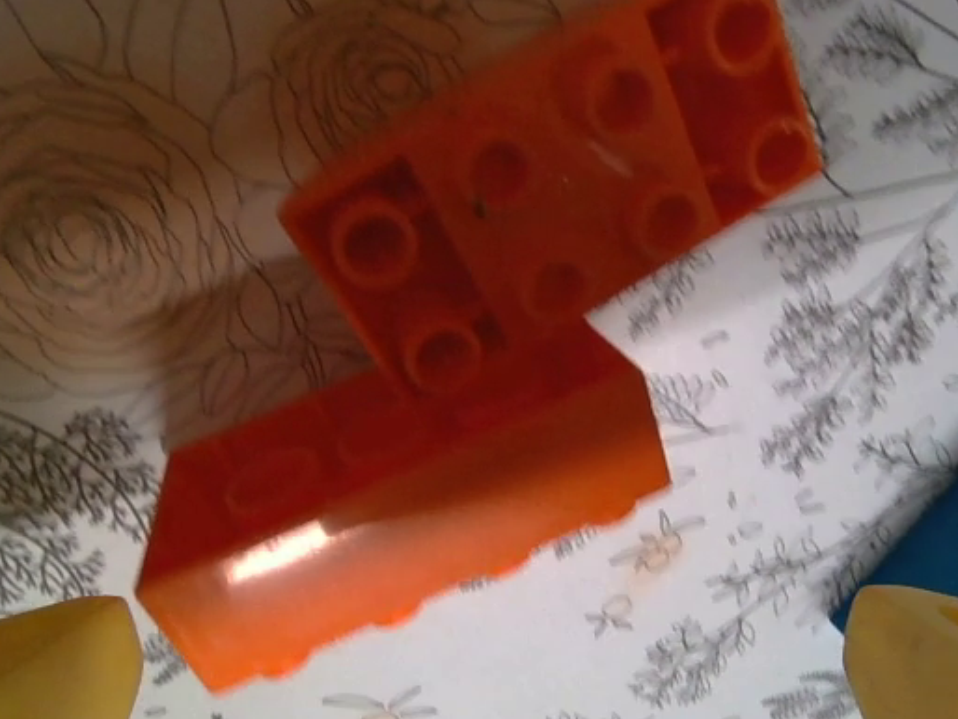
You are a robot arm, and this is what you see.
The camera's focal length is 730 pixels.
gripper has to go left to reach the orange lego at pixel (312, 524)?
yes
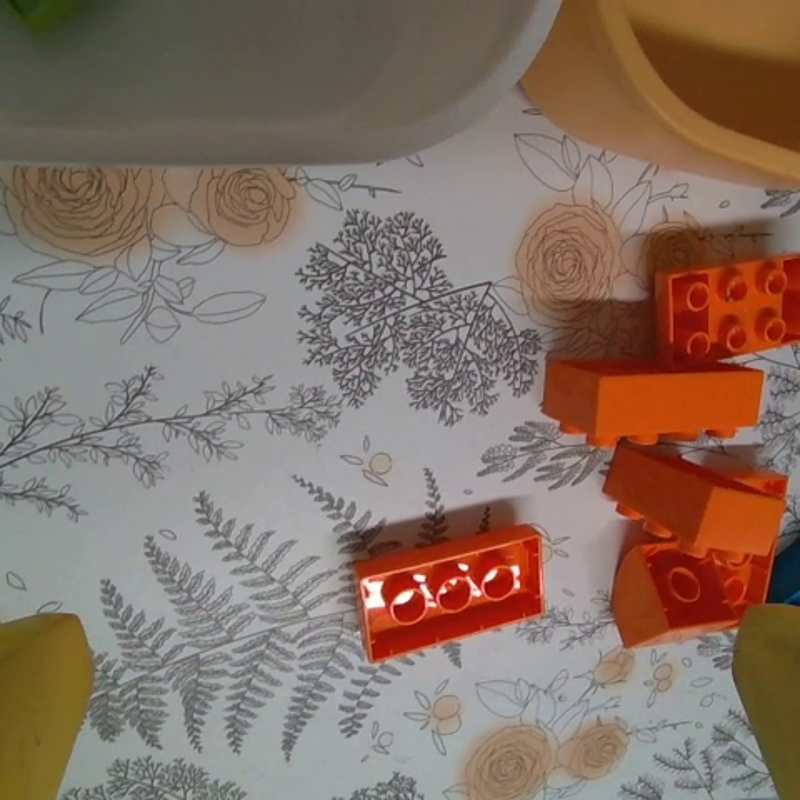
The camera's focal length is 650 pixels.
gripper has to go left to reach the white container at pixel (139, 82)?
yes
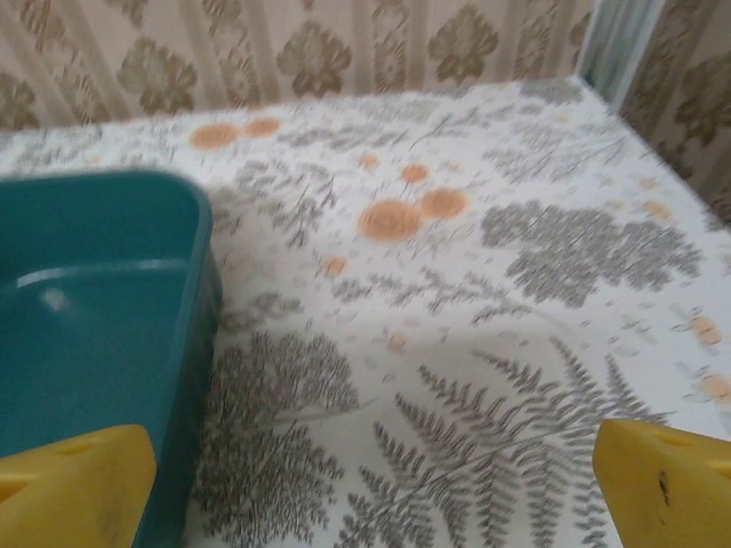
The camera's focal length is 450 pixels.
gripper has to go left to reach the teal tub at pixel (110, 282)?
yes
